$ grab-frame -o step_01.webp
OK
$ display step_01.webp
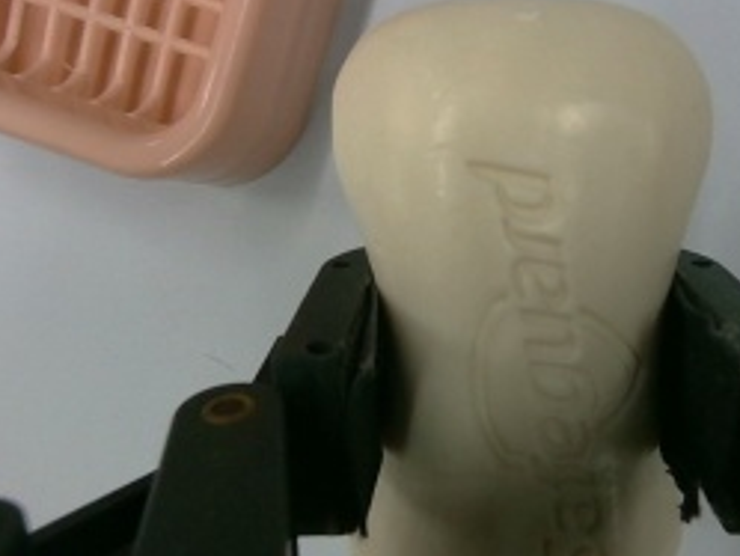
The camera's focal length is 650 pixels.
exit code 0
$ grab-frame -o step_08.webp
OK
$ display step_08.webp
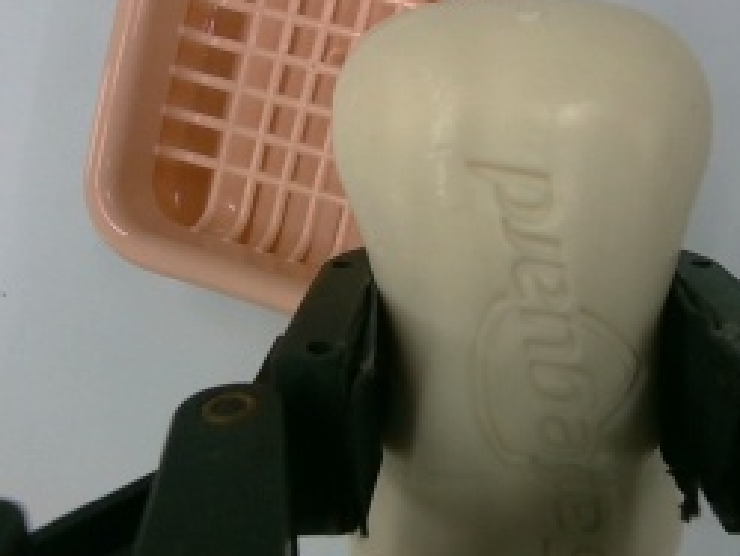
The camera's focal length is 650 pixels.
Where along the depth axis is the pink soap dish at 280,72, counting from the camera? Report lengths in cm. 16.2 cm from the camera.
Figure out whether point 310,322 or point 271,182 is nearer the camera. I'd say point 310,322.
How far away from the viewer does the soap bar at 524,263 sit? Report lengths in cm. 7.4 cm, roughly.
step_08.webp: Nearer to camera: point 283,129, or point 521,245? Point 521,245, it seems.
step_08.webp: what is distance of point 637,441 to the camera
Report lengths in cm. I'd say 8.0 cm.
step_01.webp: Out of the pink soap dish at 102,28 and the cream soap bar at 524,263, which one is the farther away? I think the pink soap dish.
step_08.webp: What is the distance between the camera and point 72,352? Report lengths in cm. 20.8 cm, roughly.
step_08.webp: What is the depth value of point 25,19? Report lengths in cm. Close to 20.0 cm.
